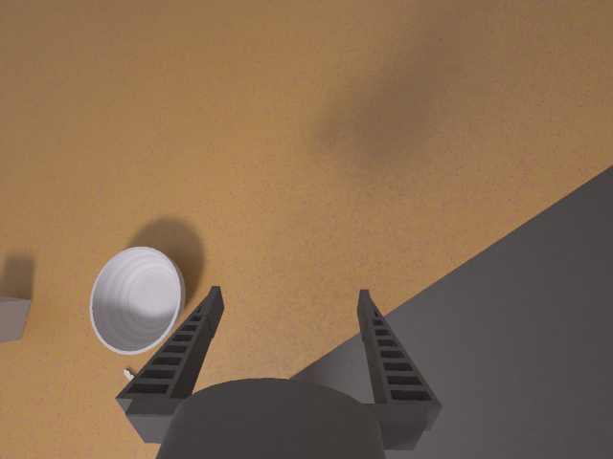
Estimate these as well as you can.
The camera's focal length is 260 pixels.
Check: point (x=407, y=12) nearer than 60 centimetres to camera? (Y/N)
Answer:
Y
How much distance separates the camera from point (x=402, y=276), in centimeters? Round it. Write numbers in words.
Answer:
Twenty-five centimetres
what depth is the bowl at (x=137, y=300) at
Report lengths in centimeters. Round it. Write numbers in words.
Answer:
Twenty-nine centimetres
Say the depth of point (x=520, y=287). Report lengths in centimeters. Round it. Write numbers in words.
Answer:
Seventy-seven centimetres
